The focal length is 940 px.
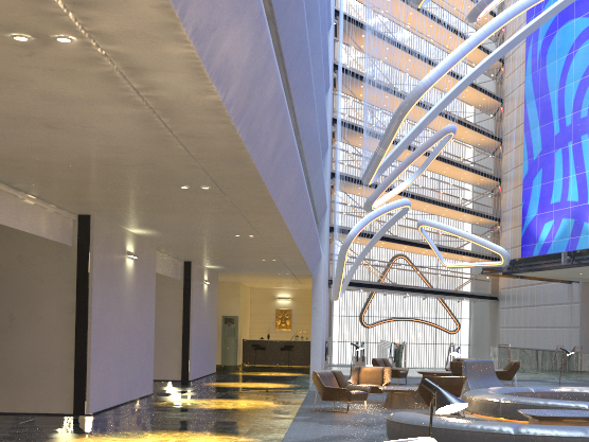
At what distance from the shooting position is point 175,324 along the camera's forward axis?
88.9 ft

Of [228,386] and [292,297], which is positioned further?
[292,297]

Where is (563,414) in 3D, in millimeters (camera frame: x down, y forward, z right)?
(2794, 13164, 3888)

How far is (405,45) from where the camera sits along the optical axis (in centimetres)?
5156

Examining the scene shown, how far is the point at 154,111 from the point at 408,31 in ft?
147

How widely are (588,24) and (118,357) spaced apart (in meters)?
26.8

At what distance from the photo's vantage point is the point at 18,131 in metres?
9.75

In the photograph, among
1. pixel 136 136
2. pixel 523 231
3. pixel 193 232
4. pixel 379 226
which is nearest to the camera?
pixel 136 136

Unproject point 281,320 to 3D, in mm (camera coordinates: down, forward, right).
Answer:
(4624, 43595, -619)

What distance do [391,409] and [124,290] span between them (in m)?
5.75

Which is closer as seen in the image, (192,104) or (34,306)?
(192,104)

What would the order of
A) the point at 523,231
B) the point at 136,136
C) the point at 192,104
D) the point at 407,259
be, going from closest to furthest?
1. the point at 192,104
2. the point at 136,136
3. the point at 523,231
4. the point at 407,259

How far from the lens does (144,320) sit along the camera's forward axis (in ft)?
67.6

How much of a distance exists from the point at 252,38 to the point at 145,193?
19.9 ft

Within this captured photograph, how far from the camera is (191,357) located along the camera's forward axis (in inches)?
1062

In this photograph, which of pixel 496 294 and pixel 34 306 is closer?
pixel 34 306

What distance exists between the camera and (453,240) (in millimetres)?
55438

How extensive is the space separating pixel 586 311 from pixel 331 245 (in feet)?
46.9

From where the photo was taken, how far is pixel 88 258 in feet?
53.9

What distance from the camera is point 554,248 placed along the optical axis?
128ft

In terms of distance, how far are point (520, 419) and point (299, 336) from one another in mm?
28057

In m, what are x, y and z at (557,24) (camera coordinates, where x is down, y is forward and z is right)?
(-8.27, 40.10, 11.15)

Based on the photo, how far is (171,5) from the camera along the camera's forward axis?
5.83 m
